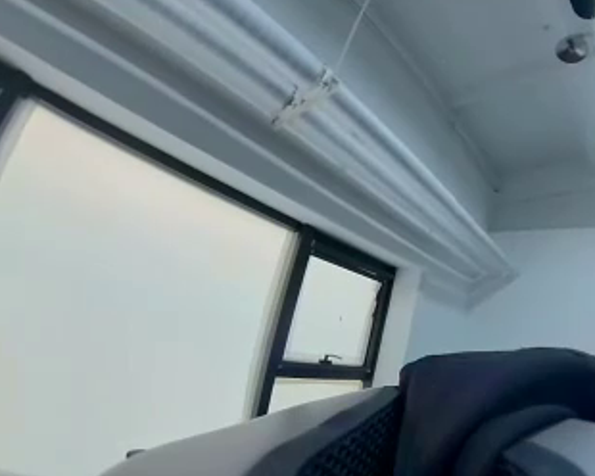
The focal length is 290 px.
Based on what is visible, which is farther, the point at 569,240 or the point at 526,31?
the point at 569,240

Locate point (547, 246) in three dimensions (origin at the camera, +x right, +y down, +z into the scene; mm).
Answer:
(2272, 69, 2006)

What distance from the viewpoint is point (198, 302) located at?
61.20 inches

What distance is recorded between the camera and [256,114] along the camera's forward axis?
136.8cm

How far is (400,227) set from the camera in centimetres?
197.8

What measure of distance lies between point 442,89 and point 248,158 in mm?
1845

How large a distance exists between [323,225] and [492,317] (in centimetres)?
188.3

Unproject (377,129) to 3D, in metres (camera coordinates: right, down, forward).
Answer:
(0.300, -0.442, 1.099)

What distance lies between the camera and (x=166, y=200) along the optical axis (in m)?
1.495

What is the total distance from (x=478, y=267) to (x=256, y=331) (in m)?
2.015

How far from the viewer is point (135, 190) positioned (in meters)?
1.416

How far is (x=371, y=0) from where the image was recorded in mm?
1665

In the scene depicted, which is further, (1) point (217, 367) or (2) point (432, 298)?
(2) point (432, 298)

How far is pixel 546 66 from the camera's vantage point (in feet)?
4.719

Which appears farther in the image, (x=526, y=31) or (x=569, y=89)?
(x=569, y=89)

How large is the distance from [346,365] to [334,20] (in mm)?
2278

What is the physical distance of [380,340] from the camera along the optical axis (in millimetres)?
2123
